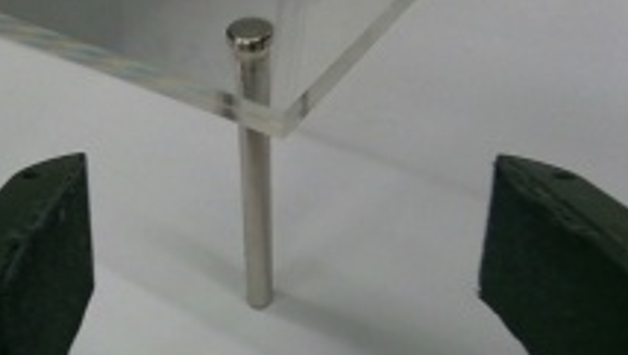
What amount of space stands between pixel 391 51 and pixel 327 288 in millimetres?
77

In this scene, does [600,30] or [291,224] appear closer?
[291,224]

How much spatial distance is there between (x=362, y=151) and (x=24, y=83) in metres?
0.11

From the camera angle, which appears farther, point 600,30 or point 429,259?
point 600,30

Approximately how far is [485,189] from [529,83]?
3.7 centimetres

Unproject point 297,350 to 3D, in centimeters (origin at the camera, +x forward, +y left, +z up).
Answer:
(14.1, 0.4, -3.8)

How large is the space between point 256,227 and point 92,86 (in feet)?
0.31

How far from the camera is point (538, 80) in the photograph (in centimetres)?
17.7

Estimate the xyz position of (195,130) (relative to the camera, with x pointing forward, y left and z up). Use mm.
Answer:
(178, 34, 13)

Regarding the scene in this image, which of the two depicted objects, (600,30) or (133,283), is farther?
(600,30)

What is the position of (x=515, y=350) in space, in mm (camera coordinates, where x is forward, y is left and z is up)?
(138, -40, -35)

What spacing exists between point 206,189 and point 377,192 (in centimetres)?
4.4

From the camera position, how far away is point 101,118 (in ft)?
0.61

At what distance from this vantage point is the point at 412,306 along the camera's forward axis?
14.4cm

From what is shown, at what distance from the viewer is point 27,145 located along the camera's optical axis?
18.2 centimetres

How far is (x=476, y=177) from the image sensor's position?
0.16 metres

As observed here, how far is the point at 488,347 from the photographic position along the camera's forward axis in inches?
5.44

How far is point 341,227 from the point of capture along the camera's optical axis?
0.514 feet

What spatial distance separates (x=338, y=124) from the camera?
0.17 m

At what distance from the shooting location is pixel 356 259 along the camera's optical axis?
0.498ft

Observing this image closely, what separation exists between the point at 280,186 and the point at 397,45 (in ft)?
0.19
